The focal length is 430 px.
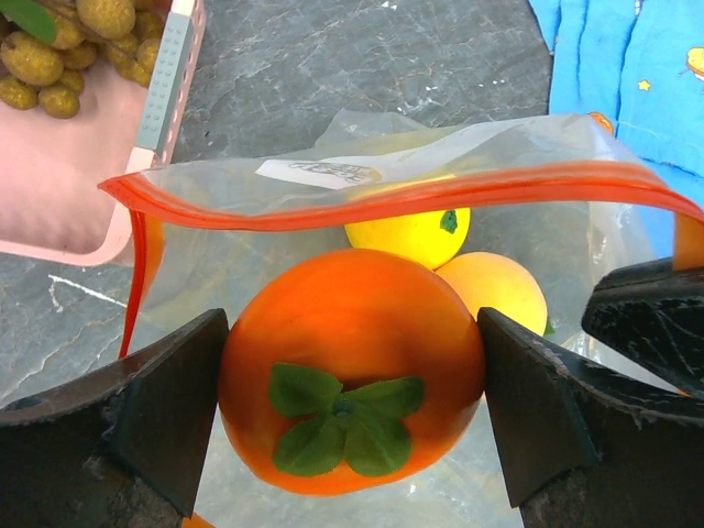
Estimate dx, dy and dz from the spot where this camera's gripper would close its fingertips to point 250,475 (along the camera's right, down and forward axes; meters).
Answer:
(-0.070, 0.122, 0.134)

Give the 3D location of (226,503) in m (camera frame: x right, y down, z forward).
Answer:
(-0.087, 0.157, 0.278)

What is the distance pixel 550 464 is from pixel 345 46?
33.1 centimetres

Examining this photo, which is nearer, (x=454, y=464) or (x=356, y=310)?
(x=356, y=310)

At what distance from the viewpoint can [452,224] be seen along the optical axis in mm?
266

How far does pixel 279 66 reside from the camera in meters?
0.326

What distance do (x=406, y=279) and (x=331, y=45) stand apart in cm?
28.1

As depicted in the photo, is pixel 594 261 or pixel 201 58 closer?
pixel 201 58

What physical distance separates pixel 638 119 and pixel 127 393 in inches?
17.37

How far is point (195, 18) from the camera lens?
9.38 inches

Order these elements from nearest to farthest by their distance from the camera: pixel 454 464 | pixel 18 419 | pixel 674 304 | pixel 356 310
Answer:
1. pixel 18 419
2. pixel 674 304
3. pixel 356 310
4. pixel 454 464

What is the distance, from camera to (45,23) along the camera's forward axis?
0.218 m

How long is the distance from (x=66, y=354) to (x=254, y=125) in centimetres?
19.9

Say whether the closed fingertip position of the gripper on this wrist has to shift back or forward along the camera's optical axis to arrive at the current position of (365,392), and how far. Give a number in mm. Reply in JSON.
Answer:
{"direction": "back", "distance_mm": 35}

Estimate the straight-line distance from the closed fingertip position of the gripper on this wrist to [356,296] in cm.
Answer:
3.6

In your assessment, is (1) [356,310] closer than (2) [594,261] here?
Yes

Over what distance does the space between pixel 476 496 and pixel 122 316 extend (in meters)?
0.278

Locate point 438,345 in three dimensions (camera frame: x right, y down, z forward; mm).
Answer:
(22, 22, 116)

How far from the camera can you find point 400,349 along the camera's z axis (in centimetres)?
11.4

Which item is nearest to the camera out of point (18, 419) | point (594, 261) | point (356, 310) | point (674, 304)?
point (18, 419)

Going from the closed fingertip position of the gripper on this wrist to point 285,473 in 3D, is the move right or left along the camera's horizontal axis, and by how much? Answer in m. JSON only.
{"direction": "left", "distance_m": 0.018}

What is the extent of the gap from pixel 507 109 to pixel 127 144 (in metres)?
0.296

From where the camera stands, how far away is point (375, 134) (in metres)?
0.334

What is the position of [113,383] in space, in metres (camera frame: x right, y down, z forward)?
(-0.049, 0.024, 0.085)

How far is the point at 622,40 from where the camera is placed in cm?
38.1

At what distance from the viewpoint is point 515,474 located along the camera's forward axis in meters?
0.112

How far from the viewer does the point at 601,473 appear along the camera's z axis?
2.85 inches
